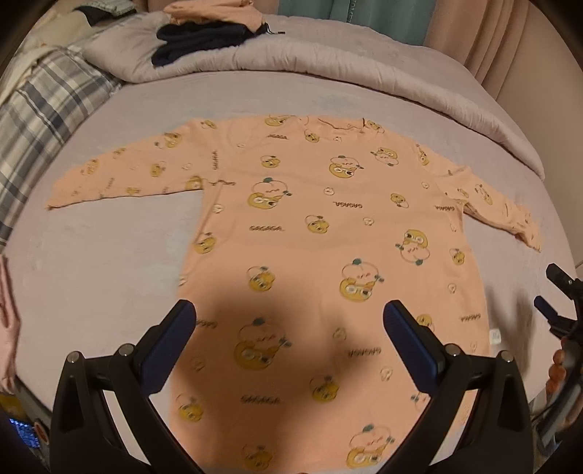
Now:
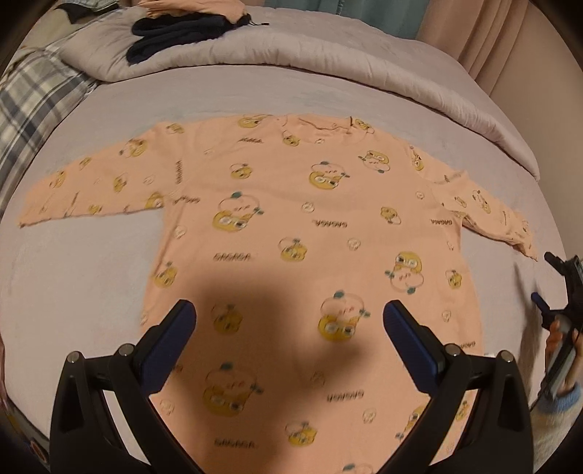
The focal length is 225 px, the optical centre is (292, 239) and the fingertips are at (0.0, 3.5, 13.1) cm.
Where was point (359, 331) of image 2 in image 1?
[375, 294]
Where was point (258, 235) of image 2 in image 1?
[287, 212]
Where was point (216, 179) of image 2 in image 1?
[249, 167]
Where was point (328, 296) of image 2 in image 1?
[347, 262]
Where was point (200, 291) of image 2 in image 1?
[236, 256]
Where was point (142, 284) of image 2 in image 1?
[182, 252]
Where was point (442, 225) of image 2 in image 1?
[445, 210]
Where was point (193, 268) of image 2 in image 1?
[230, 237]
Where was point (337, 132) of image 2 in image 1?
[352, 131]
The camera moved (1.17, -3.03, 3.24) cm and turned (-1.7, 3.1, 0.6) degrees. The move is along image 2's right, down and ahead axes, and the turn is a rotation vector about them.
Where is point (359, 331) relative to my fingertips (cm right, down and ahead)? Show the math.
In image 1: (375, 294)
Lens distortion: too large to triangulate
Estimated depth ≈ 16.1 cm
Right of the camera ≈ 5.3 cm
Down from the camera ≈ 7.3 cm
Offset = (right, down, depth) − fingertips = (5.3, 7.3, 16.1) − (0.0, 3.5, 13.1) = (5.3, 3.8, 3.0) cm
Is that point where the fingertips would close? no
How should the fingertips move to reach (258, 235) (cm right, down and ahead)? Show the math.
In image 1: (287, 212)
Lens distortion: small
With the camera's turn undone = (287, 212) rotated by (1.7, -3.1, -0.6) degrees = (274, 205)
Shift in y = 205 − 235 = -30 px
Pixels from centre = 205 − 239 = -34 px
Depth = (focal length × move down − pixels from centre × move ahead) ÷ shift = (225 × (-3.03) − (-34) × 3.24) ÷ (-30) = (-681.75 − (-110.16)) ÷ (-30) = -571.59 ÷ (-30) = 19.1 cm
Right of the camera = (x − centre x) × depth ÷ focal length = (258 − 292) × 19.1 ÷ 225 = -2.9 cm
Down from the camera = (y − centre y) × depth ÷ focal length = (235 − 239) × 19.1 ÷ 225 = -0.3 cm
Offset = (right, down, depth) − fingertips = (-2.9, -0.3, 19.1) − (0.0, 3.5, 13.1) = (-2.9, -3.8, 6.0) cm
Is that point where the fingertips would close? no
